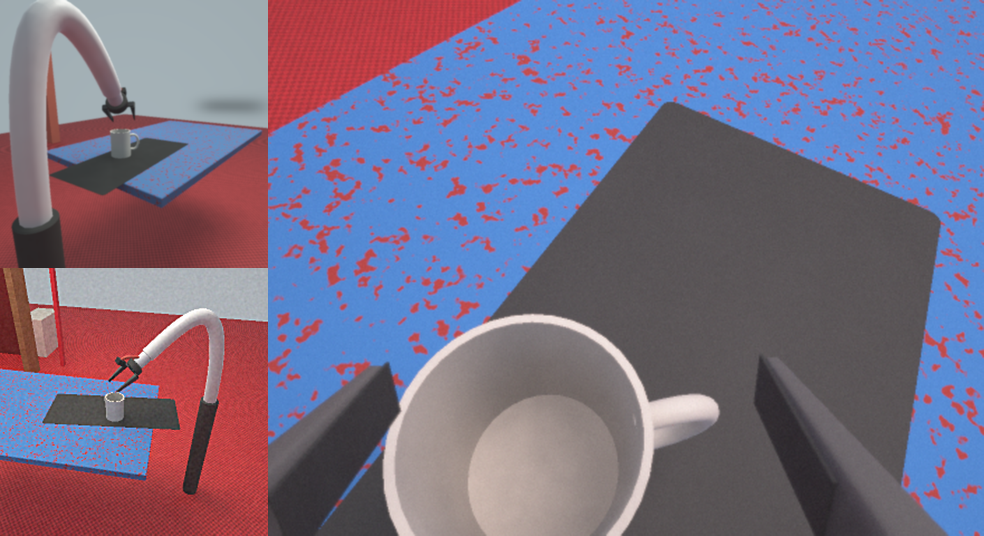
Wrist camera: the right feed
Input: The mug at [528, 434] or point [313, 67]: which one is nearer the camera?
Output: mug at [528, 434]
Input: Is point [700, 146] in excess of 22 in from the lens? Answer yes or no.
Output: No.
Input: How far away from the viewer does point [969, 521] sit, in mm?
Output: 226
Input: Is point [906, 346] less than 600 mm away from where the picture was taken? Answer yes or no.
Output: Yes.
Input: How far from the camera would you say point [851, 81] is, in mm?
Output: 431
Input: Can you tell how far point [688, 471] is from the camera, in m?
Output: 0.225
